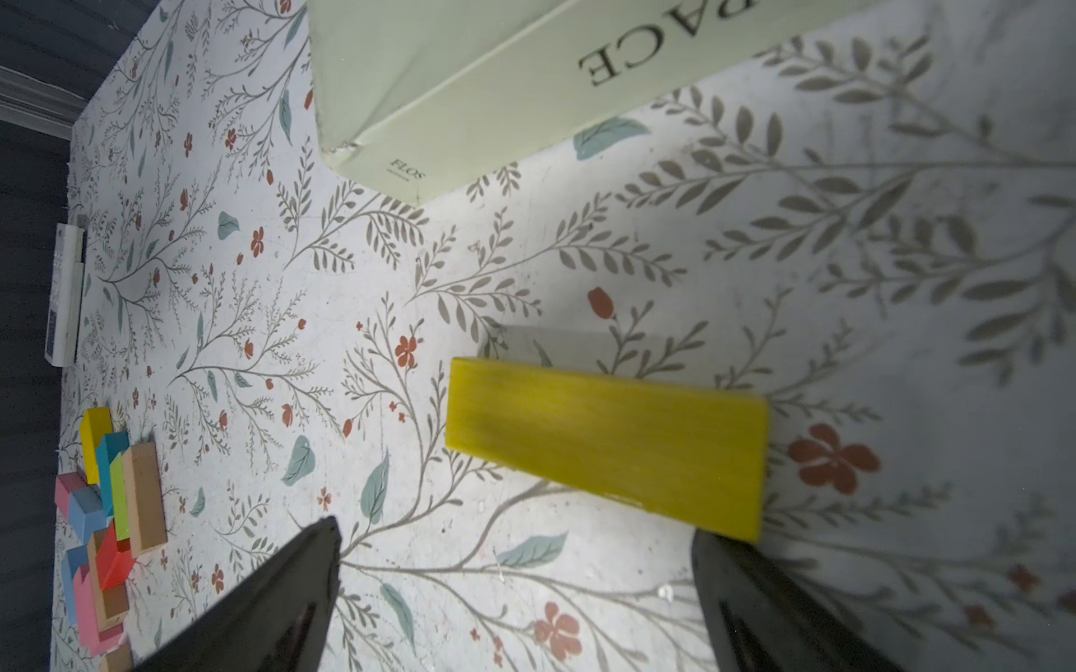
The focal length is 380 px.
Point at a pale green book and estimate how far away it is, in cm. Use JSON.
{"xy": [435, 75], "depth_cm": 9.9}
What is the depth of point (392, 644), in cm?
15.6
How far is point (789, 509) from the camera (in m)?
0.09
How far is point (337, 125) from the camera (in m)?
0.12
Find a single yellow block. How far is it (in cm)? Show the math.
Location: (606, 443)
Endpoints: (446, 428), (766, 471)
Span in pixels = √((766 - 446)² + (471 - 428)²) = 323 px
True span ≈ 8.8 cm
Distance from the camera = focal length · true span / span in pixels = 380 · 8.8 / 323 = 10.4 cm
